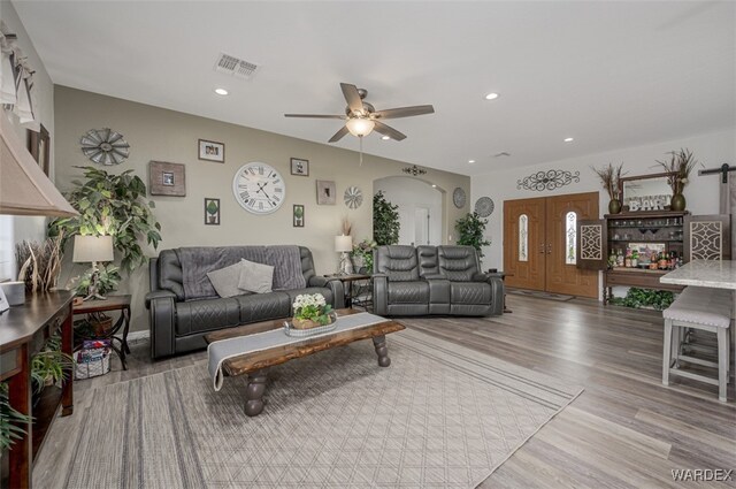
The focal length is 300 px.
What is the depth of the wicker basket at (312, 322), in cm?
238.8
